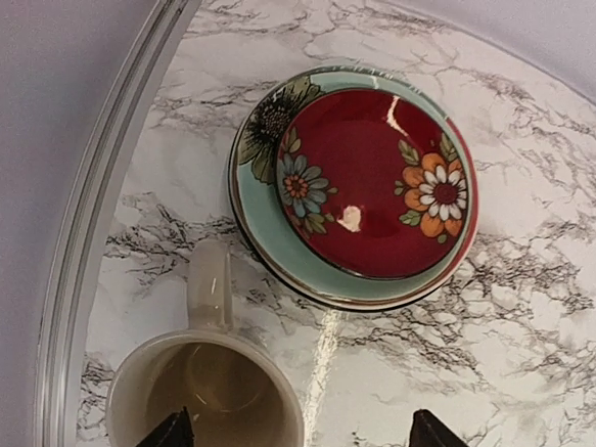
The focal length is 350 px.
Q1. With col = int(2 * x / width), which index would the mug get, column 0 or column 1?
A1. column 0

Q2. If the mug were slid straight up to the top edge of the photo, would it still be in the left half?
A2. yes

